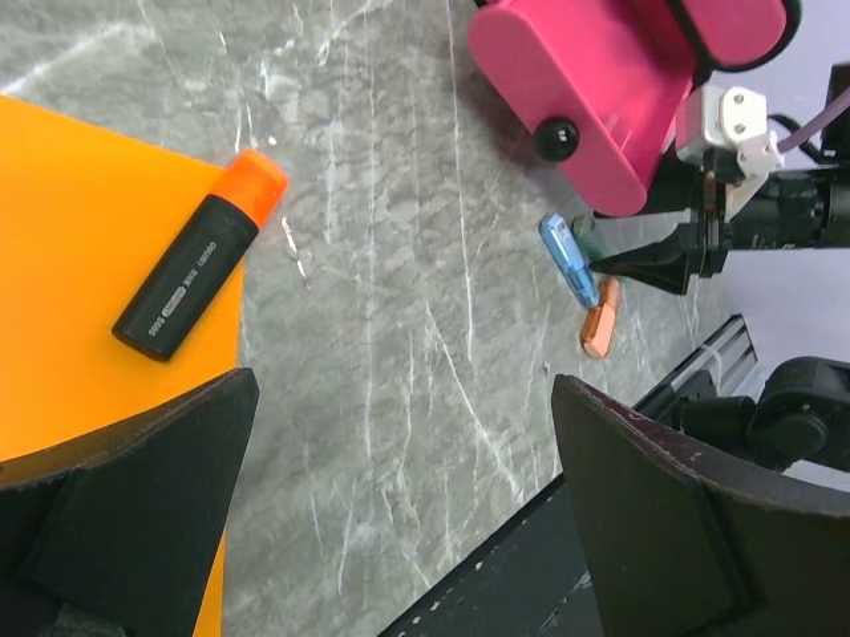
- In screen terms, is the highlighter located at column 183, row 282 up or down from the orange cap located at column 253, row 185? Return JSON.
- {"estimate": "down"}
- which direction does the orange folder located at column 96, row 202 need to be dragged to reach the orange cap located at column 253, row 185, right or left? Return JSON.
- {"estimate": "right"}
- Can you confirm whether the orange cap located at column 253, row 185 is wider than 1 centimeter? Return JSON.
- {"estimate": true}
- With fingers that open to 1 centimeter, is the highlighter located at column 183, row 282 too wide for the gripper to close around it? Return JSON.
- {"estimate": true}
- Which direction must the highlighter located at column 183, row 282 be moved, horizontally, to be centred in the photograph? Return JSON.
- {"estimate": "right"}
